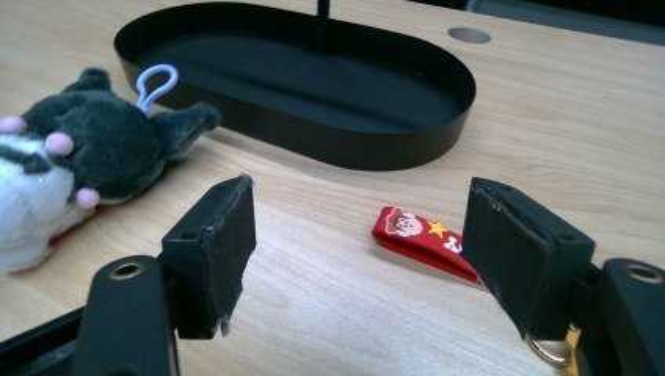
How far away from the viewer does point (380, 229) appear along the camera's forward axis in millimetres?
168

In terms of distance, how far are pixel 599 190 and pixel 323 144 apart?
176 millimetres

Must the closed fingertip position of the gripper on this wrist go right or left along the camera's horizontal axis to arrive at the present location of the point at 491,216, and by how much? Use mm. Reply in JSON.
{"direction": "right", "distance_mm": 32}

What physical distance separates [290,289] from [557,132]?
0.764 ft

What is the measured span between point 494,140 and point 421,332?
6.33 inches

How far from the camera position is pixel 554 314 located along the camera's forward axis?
0.07 meters

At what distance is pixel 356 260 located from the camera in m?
0.17

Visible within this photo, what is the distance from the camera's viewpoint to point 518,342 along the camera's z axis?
143 millimetres

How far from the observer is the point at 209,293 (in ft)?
0.23

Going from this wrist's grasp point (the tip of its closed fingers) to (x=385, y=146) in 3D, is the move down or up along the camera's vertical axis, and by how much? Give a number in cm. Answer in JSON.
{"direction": "up", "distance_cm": 3.3}

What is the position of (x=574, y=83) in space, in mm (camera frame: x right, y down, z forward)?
(228, -99, 316)

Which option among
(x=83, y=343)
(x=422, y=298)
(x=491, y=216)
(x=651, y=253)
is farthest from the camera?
(x=651, y=253)

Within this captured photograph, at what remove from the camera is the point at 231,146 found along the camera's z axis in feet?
0.75

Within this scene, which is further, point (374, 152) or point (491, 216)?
point (374, 152)

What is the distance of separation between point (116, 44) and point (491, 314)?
1.037ft

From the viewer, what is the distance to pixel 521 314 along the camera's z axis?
0.246 ft

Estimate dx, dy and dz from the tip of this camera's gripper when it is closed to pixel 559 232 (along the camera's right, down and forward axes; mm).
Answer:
(37, 1, -44)

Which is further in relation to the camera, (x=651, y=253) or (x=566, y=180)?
(x=566, y=180)

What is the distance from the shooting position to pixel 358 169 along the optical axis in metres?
0.22

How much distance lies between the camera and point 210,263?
2.77 inches

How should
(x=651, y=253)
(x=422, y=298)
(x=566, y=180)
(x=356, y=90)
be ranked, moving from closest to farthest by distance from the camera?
(x=422, y=298) → (x=651, y=253) → (x=566, y=180) → (x=356, y=90)

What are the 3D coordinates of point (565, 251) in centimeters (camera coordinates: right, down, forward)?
(4.5, 1.2, 6.5)

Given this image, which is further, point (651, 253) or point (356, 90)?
point (356, 90)

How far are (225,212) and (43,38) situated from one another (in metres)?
0.39

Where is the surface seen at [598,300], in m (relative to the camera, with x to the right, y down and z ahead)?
(0.049, 0.020, 0.062)

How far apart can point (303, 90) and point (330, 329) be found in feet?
0.64

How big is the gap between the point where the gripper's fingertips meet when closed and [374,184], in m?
0.10
